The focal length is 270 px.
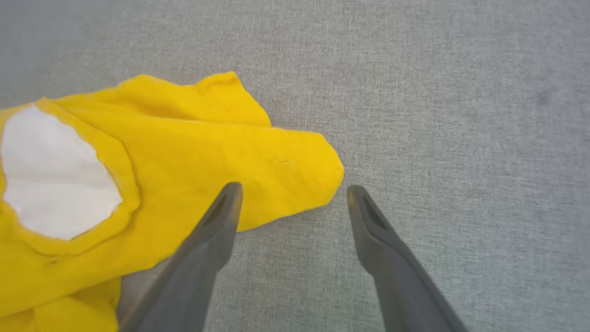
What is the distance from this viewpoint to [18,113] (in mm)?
115

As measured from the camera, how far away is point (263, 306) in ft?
0.415

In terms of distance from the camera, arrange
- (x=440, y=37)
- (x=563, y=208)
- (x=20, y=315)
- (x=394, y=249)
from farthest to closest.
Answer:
(x=440, y=37)
(x=563, y=208)
(x=20, y=315)
(x=394, y=249)

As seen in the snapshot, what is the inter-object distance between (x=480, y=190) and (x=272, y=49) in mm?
135

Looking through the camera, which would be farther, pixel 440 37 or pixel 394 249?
pixel 440 37

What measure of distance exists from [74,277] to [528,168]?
21.5 centimetres

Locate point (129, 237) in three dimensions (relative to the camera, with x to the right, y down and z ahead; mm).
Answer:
(-77, 33, 121)

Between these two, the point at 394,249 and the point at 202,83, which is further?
the point at 202,83

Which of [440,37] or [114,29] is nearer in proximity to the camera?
[440,37]

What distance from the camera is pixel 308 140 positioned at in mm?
123

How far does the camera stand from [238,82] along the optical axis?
0.143 metres

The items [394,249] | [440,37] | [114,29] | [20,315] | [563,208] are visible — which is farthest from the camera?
[114,29]

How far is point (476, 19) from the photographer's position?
15.7cm

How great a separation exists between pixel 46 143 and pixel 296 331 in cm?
14.1

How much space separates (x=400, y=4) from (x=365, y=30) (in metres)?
0.030

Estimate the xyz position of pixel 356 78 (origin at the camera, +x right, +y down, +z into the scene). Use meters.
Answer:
(0.035, -0.049, 0.151)

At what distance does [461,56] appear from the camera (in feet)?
0.494

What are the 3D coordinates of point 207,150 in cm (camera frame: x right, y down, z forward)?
(-3.7, -0.7, 11.4)

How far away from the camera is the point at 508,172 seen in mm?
132

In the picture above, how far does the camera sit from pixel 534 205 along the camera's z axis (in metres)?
0.127

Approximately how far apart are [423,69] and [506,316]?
0.415ft

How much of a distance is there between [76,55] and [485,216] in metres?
0.262

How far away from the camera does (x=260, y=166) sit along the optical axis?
115 millimetres
